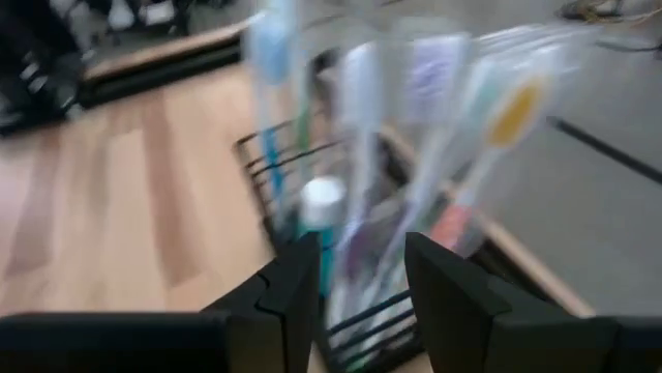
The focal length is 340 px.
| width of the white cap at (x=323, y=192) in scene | 24 millimeters |
